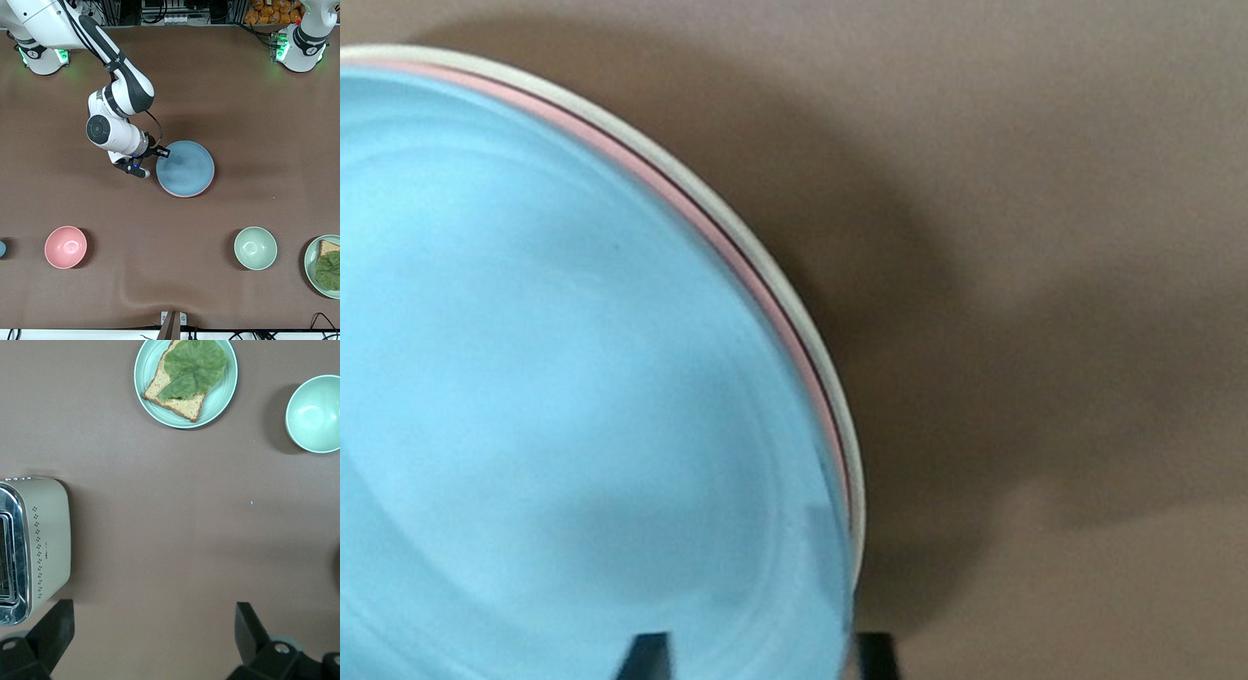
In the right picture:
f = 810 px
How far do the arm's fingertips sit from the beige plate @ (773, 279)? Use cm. 7.9 centimeters
